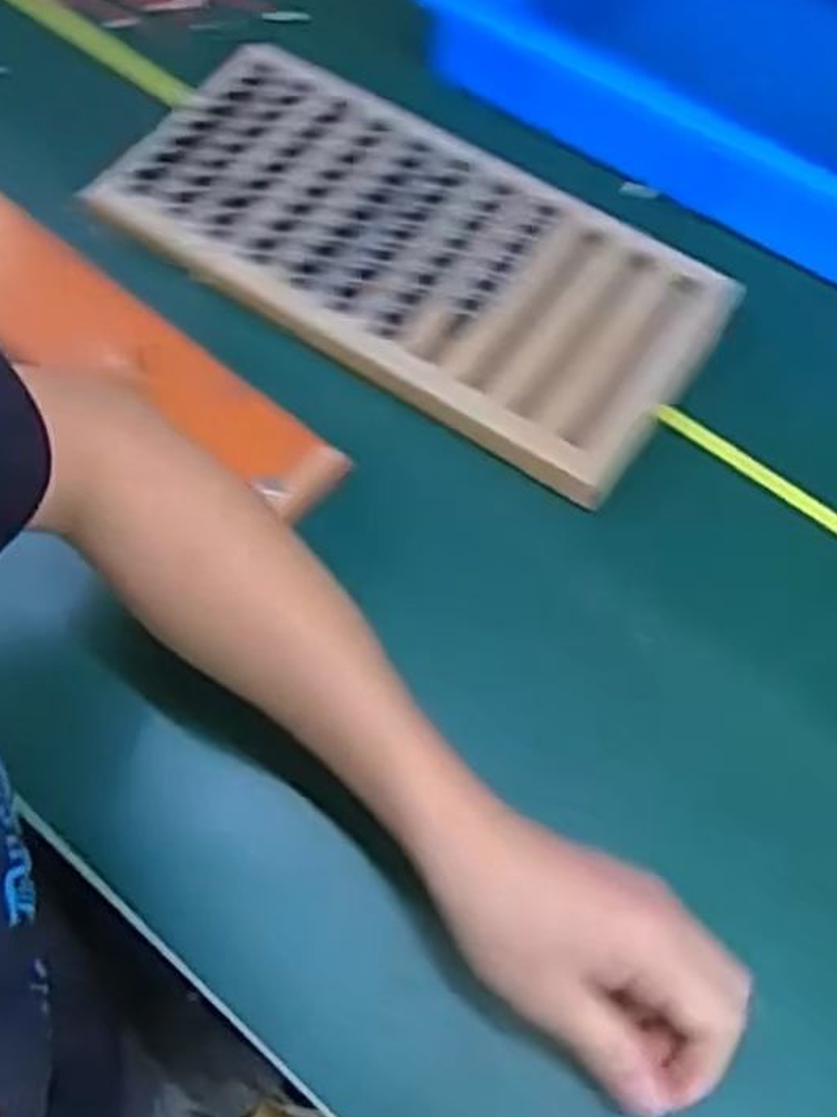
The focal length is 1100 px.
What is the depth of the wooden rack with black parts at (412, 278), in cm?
66.7
